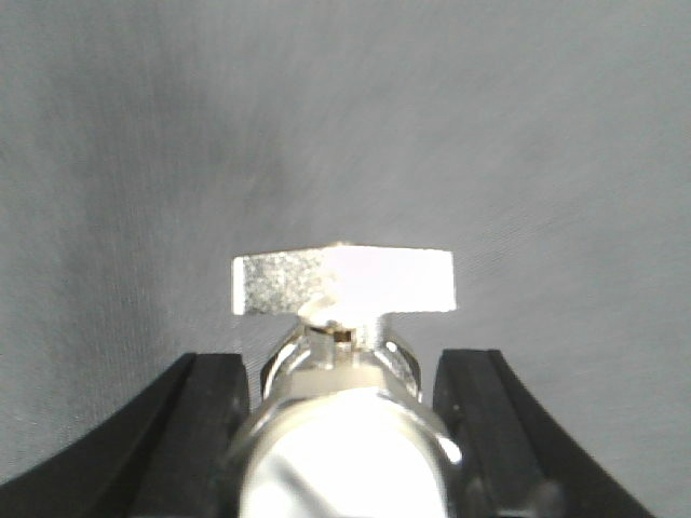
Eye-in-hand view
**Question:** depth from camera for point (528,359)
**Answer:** 285 millimeters.

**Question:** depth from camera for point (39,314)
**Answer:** 280 millimeters.

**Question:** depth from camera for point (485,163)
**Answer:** 285 millimeters.

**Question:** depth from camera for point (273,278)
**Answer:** 107 millimeters.

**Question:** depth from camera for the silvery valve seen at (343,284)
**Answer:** 102 millimeters.

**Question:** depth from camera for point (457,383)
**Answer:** 96 millimeters.

